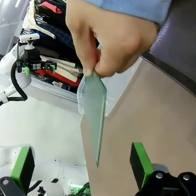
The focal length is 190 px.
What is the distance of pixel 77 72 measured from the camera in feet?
6.221

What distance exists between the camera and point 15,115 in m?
1.811

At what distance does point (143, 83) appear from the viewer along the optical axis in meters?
0.527

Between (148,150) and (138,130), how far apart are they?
2.99 inches

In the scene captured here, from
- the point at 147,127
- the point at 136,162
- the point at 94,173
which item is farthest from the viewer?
the point at 94,173

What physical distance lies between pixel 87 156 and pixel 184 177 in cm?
63.5

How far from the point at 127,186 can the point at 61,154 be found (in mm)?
1796

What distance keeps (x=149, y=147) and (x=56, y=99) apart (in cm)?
169.0

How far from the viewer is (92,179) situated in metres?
0.592

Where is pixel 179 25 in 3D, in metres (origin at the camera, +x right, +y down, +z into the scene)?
(0.206, -0.176, 0.405)

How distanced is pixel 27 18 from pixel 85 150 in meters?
1.481

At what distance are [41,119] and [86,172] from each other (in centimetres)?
112.6

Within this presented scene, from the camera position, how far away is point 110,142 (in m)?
0.584

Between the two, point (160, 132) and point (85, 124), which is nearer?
point (160, 132)

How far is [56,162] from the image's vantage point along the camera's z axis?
0.876 meters

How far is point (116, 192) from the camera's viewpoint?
0.442m

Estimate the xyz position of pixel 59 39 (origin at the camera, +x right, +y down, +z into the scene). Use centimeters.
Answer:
(-35.6, -55.3, 165.6)

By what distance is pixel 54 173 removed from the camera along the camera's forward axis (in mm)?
827

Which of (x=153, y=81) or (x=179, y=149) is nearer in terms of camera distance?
(x=179, y=149)

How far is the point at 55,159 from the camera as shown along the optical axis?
2.090 metres

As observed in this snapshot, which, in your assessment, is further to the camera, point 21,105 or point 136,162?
point 21,105

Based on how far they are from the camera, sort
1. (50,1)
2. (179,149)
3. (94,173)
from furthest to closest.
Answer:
1. (50,1)
2. (94,173)
3. (179,149)

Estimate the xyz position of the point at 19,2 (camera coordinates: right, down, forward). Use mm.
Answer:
(-2223, -2792, 4493)
